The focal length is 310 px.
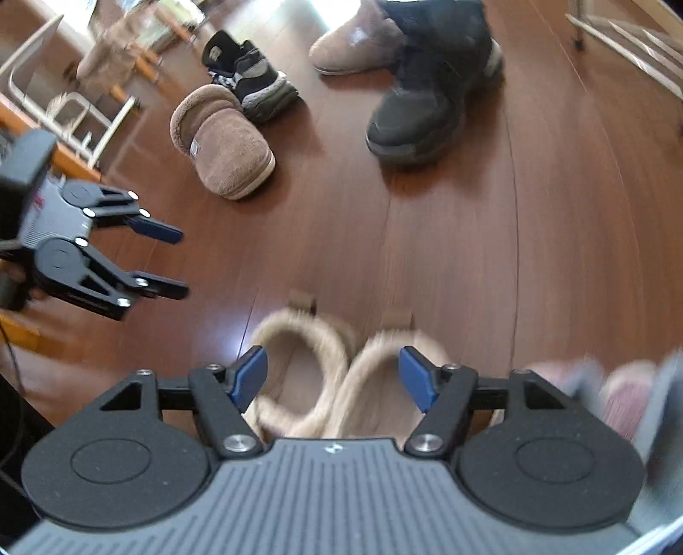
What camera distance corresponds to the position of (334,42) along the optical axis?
0.448m

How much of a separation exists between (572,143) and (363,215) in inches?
11.28

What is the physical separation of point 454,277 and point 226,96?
17.39 inches

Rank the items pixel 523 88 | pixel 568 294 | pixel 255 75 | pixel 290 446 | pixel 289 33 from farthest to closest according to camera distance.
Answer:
pixel 289 33 → pixel 255 75 → pixel 523 88 → pixel 568 294 → pixel 290 446

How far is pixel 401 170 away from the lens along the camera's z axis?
0.358m

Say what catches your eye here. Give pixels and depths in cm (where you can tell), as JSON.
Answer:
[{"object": "black-and-grey sneaker", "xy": [255, 81], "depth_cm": 46.0}, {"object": "brown slipper", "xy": [222, 141], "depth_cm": 42.1}, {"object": "metal rack", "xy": [631, 38]}, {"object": "fleece boots", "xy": [341, 376]}]

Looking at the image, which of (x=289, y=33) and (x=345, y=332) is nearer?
(x=345, y=332)

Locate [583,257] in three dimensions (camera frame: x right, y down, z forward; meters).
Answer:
(0.250, -0.016, 0.230)

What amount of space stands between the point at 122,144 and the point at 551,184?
118.2 centimetres

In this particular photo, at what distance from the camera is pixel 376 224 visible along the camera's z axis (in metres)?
0.338

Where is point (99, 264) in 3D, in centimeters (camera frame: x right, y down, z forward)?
(-16.5, -0.7, 18.2)

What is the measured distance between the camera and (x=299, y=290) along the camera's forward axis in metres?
0.339

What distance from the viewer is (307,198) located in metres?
0.391

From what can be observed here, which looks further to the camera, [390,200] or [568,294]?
[390,200]

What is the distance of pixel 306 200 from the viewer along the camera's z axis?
1.283 ft

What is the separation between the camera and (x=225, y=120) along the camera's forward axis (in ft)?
1.375

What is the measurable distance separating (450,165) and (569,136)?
6.83 inches

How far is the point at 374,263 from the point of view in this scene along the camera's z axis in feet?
1.049
